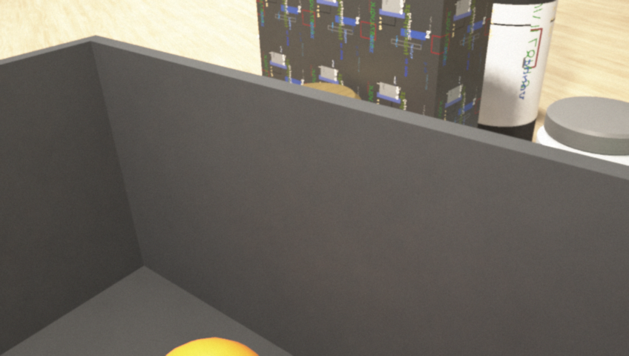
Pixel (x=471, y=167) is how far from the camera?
19.3 centimetres

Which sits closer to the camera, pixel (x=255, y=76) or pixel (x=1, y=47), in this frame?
pixel (x=255, y=76)

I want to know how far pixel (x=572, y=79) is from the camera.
71.8 centimetres

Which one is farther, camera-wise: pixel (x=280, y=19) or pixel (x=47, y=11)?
pixel (x=47, y=11)

